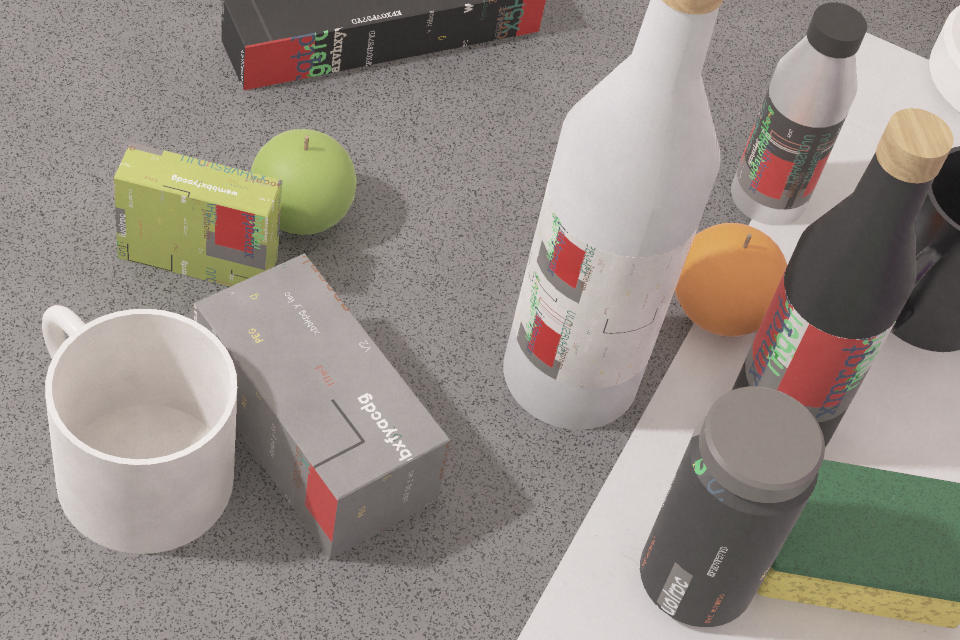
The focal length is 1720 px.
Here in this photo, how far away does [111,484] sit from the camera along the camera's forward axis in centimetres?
80.0

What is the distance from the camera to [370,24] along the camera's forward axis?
104.1 centimetres

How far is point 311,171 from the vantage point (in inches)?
37.16

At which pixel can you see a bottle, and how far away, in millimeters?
(800, 118), 963 millimeters

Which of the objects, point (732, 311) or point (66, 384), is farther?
point (732, 311)

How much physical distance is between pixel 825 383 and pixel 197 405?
1.054 ft

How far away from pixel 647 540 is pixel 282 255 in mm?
267

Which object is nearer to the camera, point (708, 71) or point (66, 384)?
point (66, 384)

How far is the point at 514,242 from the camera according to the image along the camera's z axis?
100.2 cm

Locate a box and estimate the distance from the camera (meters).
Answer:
(325, 406), 0.845 meters

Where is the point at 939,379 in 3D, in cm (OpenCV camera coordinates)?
(26.2, 3.4, 98.1)

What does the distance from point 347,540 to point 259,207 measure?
182mm

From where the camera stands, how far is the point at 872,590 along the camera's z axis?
0.862 meters

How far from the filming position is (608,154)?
30.50 inches

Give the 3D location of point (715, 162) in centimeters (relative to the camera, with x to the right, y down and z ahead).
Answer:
(10.9, -7.3, 79.6)

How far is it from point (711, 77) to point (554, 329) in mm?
307

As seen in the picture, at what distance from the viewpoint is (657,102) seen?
75.6 centimetres

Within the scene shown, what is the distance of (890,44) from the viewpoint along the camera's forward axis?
1.145 meters

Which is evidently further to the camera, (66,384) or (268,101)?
(268,101)
